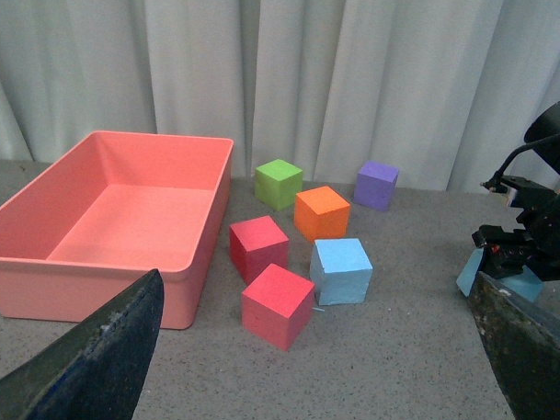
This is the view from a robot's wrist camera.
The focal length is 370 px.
Query: Depth estimate for the spot at pixel <250, 53>, please. Use cm. A rough figure will do. Digits only.
Result: 63
Query: Depth estimate for the spot at pixel <112, 286>, please. Use cm. A rough figure will do. Digits only.
Result: 37
Query: Depth estimate for the spot at pixel <71, 333>, please. Use cm. A rough figure will do. Digits only.
Result: 7
